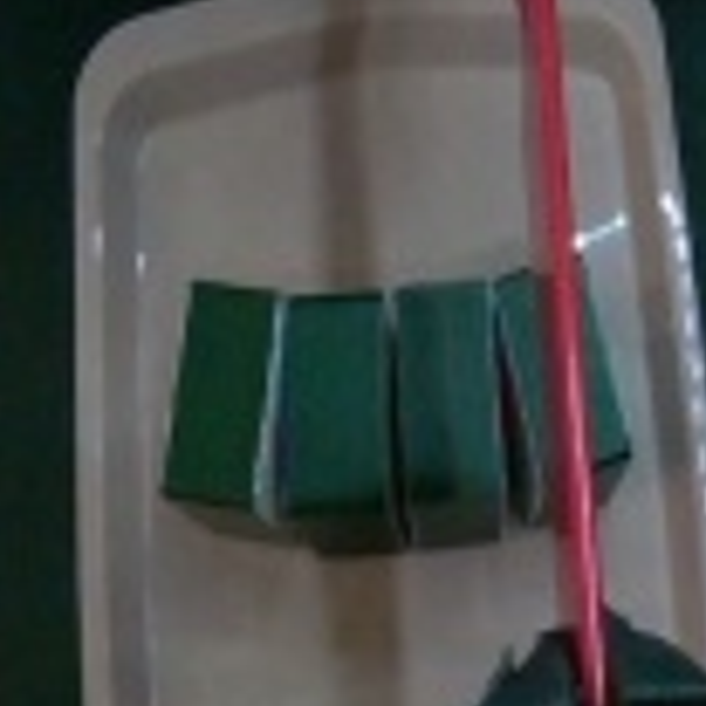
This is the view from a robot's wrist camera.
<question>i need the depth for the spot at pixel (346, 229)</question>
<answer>11.4 inches</answer>
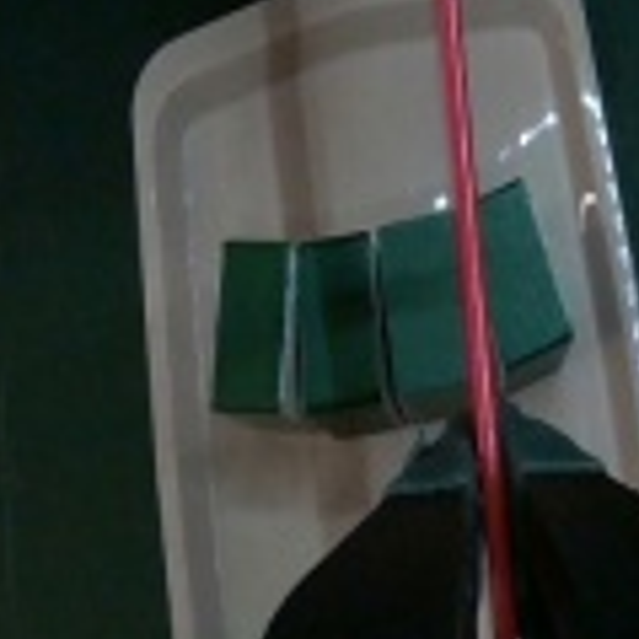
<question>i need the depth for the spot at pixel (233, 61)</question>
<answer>11.6 inches</answer>
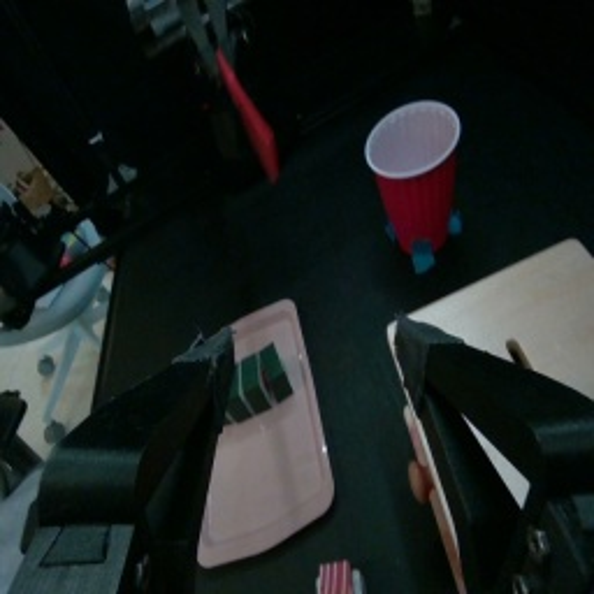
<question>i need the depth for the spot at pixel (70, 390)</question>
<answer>63.1 inches</answer>
